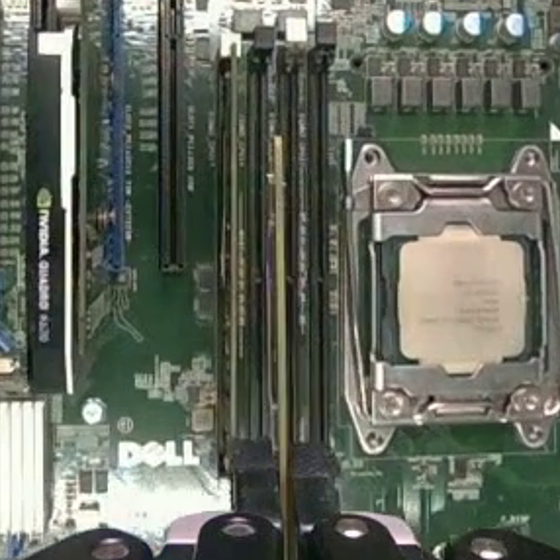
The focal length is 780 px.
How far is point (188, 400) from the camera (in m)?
0.26
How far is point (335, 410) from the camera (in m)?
0.26
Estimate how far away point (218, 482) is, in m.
0.26
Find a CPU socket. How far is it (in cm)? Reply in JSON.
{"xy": [457, 337], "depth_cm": 25.6}
